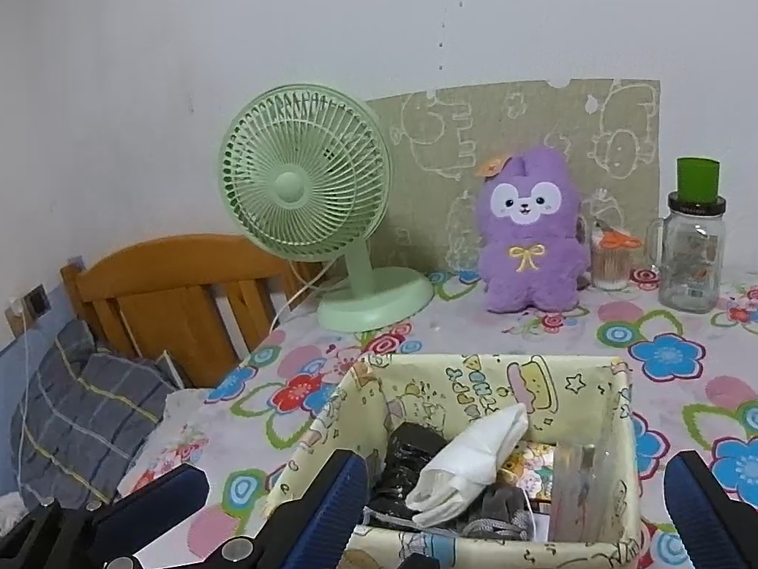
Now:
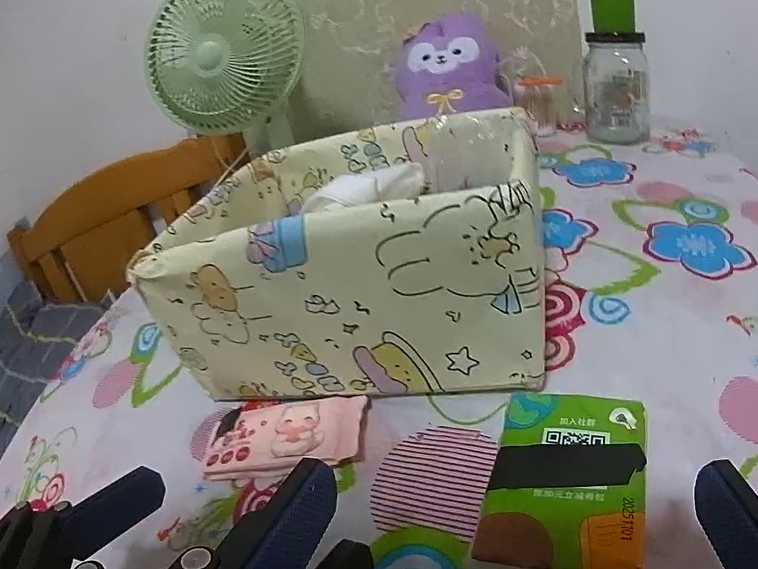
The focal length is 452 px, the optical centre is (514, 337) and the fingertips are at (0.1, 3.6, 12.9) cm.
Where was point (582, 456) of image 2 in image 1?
out of view
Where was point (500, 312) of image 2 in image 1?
out of view
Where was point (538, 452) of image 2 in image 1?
out of view
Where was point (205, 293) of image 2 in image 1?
[350, 558]
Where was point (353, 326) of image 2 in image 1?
out of view
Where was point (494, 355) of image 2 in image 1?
out of view
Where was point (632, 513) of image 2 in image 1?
out of view
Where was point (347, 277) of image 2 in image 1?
out of view
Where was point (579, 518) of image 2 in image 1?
out of view
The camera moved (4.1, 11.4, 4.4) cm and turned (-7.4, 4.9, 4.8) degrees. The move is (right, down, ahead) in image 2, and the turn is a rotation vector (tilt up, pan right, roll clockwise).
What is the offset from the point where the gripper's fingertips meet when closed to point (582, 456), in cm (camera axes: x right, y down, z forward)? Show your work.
Match in image 1: out of view, so can't triangulate
Estimated depth ≈ 14.8 cm
Right of the camera = (x − centre x) × depth ÷ focal length = (582 − 514) × 14.8 ÷ 452 = 2.2 cm
Down from the camera = (y − centre y) × depth ÷ focal length = (456 − 337) × 14.8 ÷ 452 = 3.9 cm
Offset = (right, down, depth) − fingertips = (2.2, 3.9, 14.8) − (0.1, 3.6, 12.9) = (2.1, 0.3, 1.9) cm
Between the fingers? no
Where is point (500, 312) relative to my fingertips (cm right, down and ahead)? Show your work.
Match in image 1: out of view, so can't triangulate
Estimated depth ≈ 17.5 cm
Right of the camera = (x − centre x) × depth ÷ focal length = (500 − 514) × 17.5 ÷ 452 = -0.5 cm
Down from the camera = (y − centre y) × depth ÷ focal length = (312 − 337) × 17.5 ÷ 452 = -1.0 cm
Offset = (right, down, depth) − fingertips = (-0.5, -1.0, 17.5) − (0.1, 3.6, 12.9) = (-0.6, -4.6, 4.6) cm
Between the fingers? no
